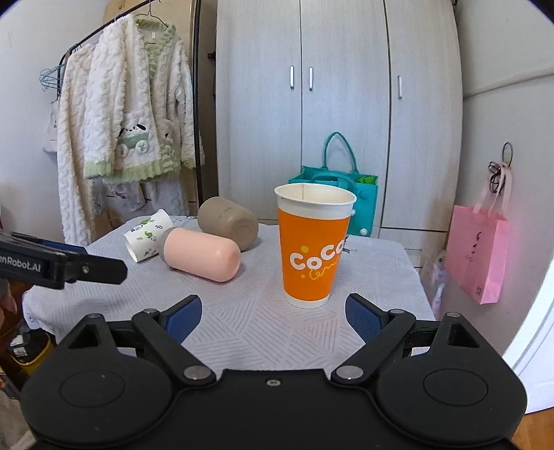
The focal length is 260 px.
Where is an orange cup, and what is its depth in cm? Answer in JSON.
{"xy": [314, 213], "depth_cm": 24.3}
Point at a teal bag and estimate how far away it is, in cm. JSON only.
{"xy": [362, 185], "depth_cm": 77.9}
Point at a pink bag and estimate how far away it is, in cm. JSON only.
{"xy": [480, 235], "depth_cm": 62.4}
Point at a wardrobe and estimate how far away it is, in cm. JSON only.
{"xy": [372, 71], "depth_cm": 78.1}
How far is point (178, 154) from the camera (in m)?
0.970
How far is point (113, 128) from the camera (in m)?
0.633
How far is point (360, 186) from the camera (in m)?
0.783
